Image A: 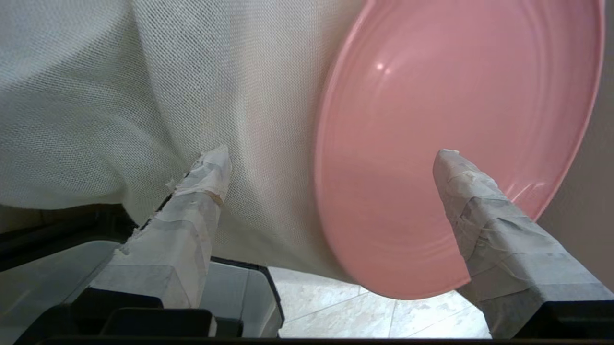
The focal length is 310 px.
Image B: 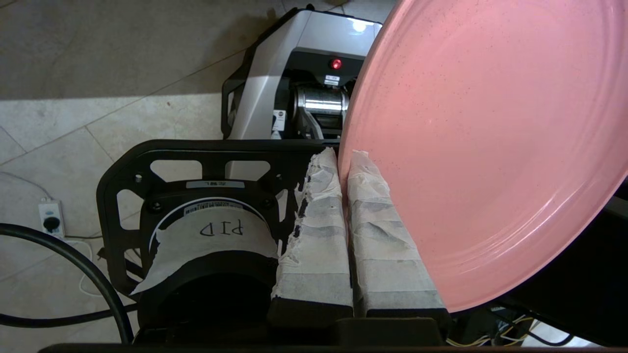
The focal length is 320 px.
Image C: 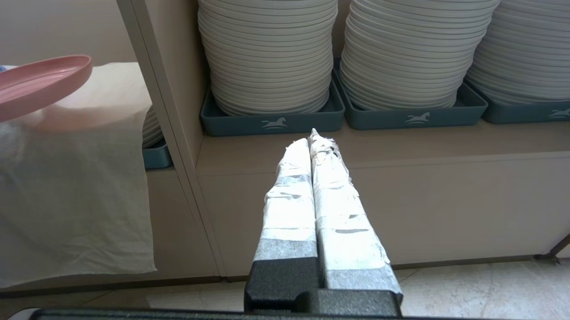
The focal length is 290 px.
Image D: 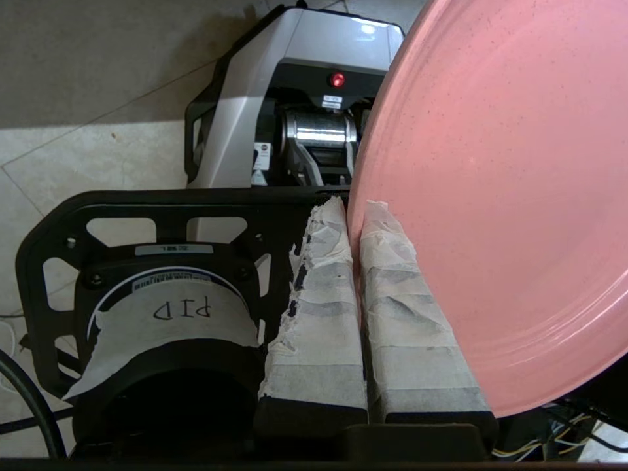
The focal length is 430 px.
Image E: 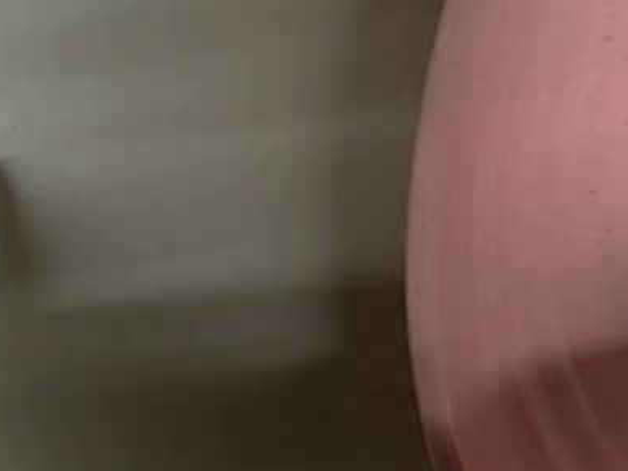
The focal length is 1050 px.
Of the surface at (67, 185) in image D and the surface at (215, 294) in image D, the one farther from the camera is the surface at (67, 185) in image D.
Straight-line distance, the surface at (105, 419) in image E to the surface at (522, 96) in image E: 7.1 cm.
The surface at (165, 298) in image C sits 67.9 cm from the camera.
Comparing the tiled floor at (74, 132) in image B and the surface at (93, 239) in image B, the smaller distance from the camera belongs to the tiled floor at (74, 132) in image B.
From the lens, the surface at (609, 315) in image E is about 14.4 cm away.
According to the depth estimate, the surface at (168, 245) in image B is 19.6 cm from the camera.
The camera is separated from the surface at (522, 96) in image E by 13.0 cm.
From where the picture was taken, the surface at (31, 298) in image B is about 113.8 cm away.
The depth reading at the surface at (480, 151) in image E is 13.1 cm.
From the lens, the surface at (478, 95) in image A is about 17.2 cm away.
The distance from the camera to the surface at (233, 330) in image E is 14.1 cm.
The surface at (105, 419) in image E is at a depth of 14.4 cm.
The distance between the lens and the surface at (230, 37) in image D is 99.1 cm.
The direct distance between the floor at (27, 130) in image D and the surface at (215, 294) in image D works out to 97.2 cm.
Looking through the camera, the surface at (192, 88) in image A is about 10.6 cm away.
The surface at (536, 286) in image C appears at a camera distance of 67.8 cm.
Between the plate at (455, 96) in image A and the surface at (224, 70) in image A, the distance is 12.1 cm.
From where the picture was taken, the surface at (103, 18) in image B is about 86.7 cm away.
